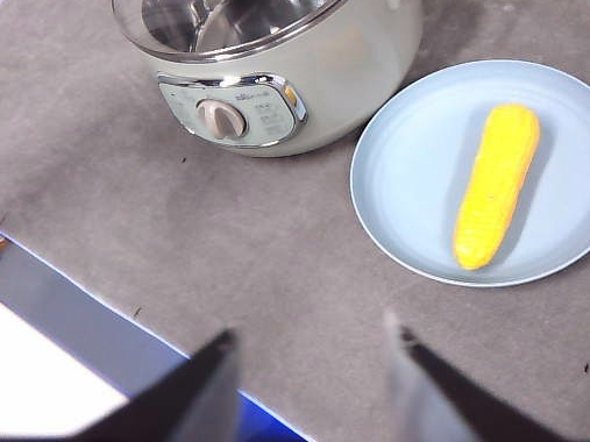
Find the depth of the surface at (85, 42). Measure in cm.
Its depth is about 67.7 centimeters.
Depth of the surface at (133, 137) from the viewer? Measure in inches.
Depth: 22.2 inches.
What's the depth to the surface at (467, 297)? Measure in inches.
The surface at (467, 297) sits about 14.5 inches away.
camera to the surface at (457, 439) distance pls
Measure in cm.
8.2 centimeters.
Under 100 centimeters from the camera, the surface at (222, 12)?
yes
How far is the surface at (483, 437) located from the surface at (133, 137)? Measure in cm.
Around 53.9 centimeters.
